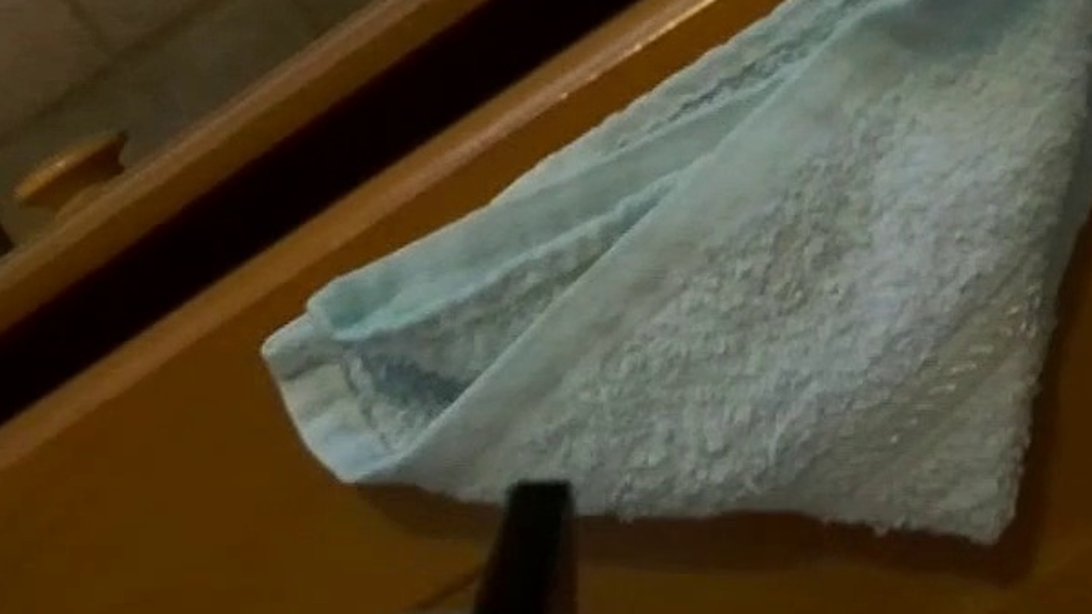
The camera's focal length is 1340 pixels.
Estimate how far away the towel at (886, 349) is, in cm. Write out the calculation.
Real size ≈ 13.1 cm
Endpoints: (693, 64), (1005, 524)
Apparent size = √((1005 - 693)² + (524 - 64)²) = 556 px
Distance from the camera = focal length × real size / apparent size = 1340 × 13.1 / 556 = 31.6 cm
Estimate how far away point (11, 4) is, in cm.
111.5
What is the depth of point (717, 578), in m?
0.322
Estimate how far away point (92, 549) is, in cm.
31.0
